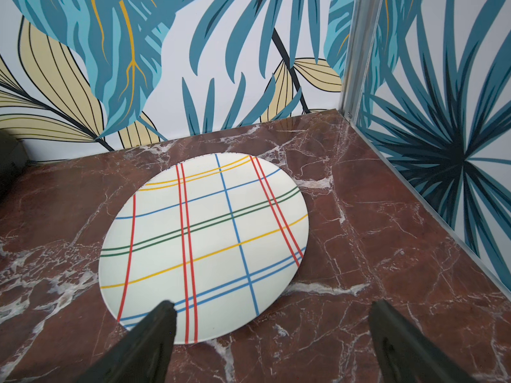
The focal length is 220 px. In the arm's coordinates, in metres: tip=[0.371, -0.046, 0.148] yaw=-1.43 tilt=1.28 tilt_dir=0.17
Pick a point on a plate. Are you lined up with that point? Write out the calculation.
Plate: at (205, 244)
Where the gripper would land, going straight down: (282, 371)
Gap right in the image ~ -0.094 m
Gap up in the image ~ 0.116 m
Image right, in the arm's axes = (cos(yaw), sin(yaw)) = (cos(-1.43), sin(-1.43)) = (0.140, -0.990)
Image up, in the arm's axes = (-sin(yaw), cos(yaw)) = (0.990, 0.140)
Move = gap right * image right + gap up * image up = -0.094 * (0.140, -0.990) + 0.116 * (0.990, 0.140) = (0.102, 0.109) m
Target = tip + move = (0.371, -0.046) + (0.102, 0.109) = (0.473, 0.063) m
Length of the move = sqrt(0.102**2 + 0.109**2) = 0.149 m
Lined up (within 0.02 m)? 0.149 >= 0.02, so no
